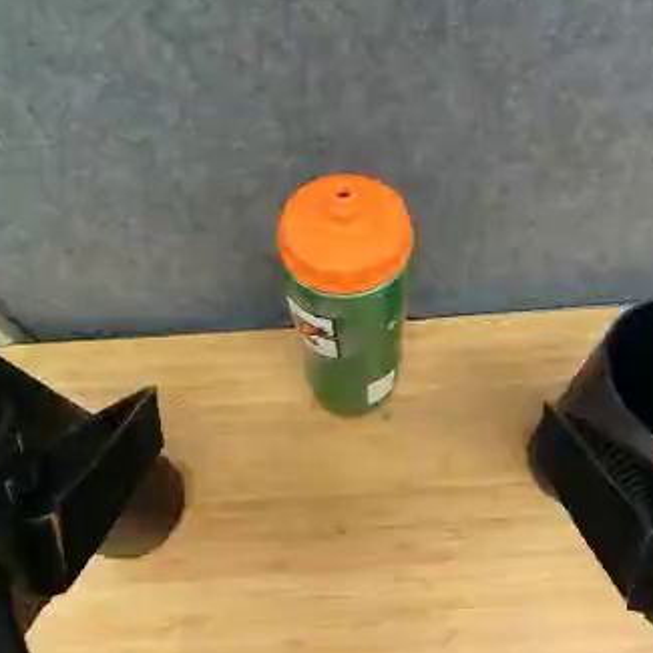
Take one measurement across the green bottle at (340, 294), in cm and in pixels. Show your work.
Physical size ≈ 6.5 cm
Opposite edges: (286, 294), (404, 294)
Size in pixels = 404 - 286 = 118 px
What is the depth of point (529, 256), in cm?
41.6
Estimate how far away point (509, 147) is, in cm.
31.6
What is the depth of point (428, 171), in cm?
32.9
